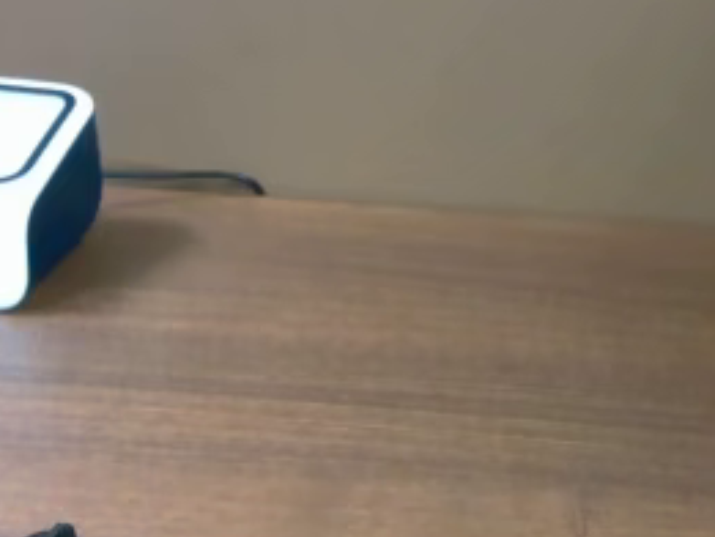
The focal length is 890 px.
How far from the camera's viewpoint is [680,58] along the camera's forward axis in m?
0.565

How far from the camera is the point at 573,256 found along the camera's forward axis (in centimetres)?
57.2

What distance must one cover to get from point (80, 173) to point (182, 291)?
0.089 meters

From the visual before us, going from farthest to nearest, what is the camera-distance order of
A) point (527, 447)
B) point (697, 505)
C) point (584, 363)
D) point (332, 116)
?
point (332, 116)
point (584, 363)
point (527, 447)
point (697, 505)

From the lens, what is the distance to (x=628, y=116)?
23.14 inches

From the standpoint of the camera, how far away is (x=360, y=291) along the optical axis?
0.527m

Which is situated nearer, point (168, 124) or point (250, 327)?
point (250, 327)

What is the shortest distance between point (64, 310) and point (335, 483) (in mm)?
202

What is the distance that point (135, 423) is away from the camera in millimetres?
417

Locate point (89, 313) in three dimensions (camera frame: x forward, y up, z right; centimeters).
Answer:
(50.2, -2.4, -13.8)

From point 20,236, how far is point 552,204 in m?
0.339

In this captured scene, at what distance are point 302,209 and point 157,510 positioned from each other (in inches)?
11.63

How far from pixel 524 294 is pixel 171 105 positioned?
10.79 inches

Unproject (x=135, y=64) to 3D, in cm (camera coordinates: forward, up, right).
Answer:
(61.4, 13.4, -14.1)

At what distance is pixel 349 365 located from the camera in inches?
18.08

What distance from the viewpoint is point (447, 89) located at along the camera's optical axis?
59.6cm

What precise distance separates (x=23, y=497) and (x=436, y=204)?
0.348m

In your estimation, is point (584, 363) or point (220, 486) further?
point (584, 363)

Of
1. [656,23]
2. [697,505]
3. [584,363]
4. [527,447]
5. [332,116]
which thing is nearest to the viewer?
[697,505]

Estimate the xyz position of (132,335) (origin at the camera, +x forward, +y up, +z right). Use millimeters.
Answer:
(483, -34, -111)

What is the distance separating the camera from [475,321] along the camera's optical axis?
49.6 cm

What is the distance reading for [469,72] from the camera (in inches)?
23.14
